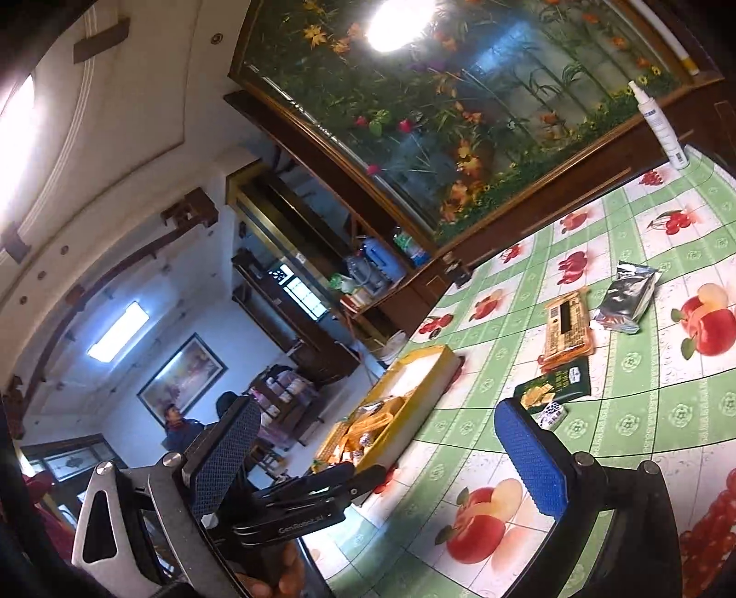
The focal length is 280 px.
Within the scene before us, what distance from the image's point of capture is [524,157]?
1.038 metres

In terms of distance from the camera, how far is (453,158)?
4.075 ft

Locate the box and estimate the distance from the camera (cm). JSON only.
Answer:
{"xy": [414, 396], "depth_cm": 40.2}

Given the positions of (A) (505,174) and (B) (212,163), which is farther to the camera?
(B) (212,163)

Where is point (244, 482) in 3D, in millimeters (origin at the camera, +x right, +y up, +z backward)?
(-98, -124, -170)

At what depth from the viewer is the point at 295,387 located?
344.3cm

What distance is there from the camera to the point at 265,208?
2.339 meters

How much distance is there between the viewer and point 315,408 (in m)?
3.852

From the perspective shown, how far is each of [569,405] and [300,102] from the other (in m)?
2.041

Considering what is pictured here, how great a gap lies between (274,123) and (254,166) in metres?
0.897

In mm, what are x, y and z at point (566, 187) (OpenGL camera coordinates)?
(830, 563, -932)

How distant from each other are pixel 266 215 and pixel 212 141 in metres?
0.994

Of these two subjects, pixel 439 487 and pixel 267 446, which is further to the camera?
pixel 267 446

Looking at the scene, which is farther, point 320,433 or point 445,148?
point 320,433

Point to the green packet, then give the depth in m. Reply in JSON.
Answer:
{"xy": [554, 384], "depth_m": 0.243}

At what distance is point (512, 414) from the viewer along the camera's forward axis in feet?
0.300

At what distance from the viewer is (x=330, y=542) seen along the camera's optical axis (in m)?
0.301

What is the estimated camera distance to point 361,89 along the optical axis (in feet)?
3.877

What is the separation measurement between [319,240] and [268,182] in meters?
0.811
